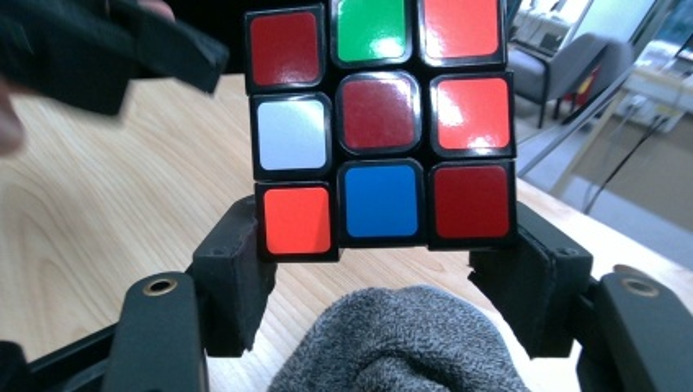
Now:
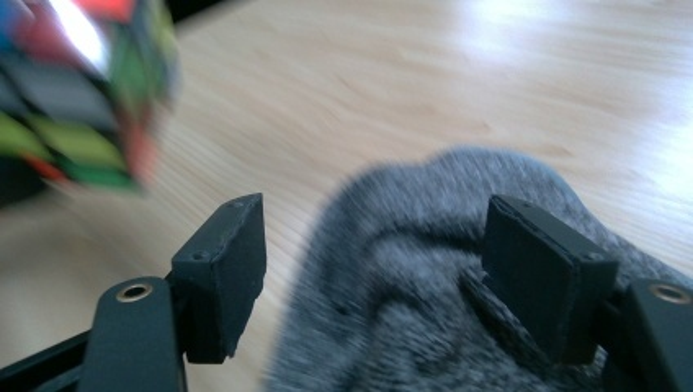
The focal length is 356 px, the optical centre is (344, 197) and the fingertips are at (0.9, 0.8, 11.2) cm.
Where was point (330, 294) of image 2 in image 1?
[313, 390]
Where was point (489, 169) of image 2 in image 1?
[454, 312]
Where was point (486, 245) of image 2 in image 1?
[455, 381]
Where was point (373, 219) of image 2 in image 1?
[373, 334]
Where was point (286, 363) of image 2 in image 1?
out of view
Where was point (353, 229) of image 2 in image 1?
[348, 335]
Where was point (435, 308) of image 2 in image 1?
out of view
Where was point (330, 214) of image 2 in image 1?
[328, 315]
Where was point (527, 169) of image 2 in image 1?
[479, 320]
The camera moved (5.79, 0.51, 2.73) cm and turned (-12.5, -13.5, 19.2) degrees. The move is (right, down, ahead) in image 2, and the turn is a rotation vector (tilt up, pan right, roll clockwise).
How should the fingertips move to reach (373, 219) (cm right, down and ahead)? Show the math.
Match in image 1: (373, 334)
Lens distortion: small
Corrected for the turn = (373, 334) rotated by (12.5, 13.5, -19.2) degrees = (487, 226)
Shift in x = 487 − 373 = 114 px
Pixels from centre = 487 − 344 = 143 px
Depth = (focal length × move right − pixels from centre × move ahead) / shift = (356 × 5.79 − 143 × 2.73) / 114 = (2061.24 − 390.39) / 114 = 1670.85 / 114 = 14.7 cm
Right of the camera = (x − centre x) × depth / focal length = (373 − 344) × 14.7 / 356 = 1.2 cm
Down from the camera = (y − centre y) × depth / focal length = (219 − 197) × 14.7 / 356 = 0.9 cm
Offset = (right, down, depth) − fingertips = (1.2, 0.9, 14.7) − (0.9, 0.8, 11.2) = (0.3, 0.1, 3.5) cm
Between the fingers? no
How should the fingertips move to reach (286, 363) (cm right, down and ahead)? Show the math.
Match in image 1: out of view, so can't triangulate
Depth ≈ 14.4 cm
Right of the camera = (x − centre x) × depth / focal length = (286 − 344) × 14.4 / 356 = -2.3 cm
Down from the camera = (y − centre y) × depth / focal length = (363 − 197) × 14.4 / 356 = 6.7 cm
Offset = (right, down, depth) − fingertips = (-2.3, 6.7, 14.4) − (0.9, 0.8, 11.2) = (-3.2, 5.9, 3.2) cm
Between the fingers? no
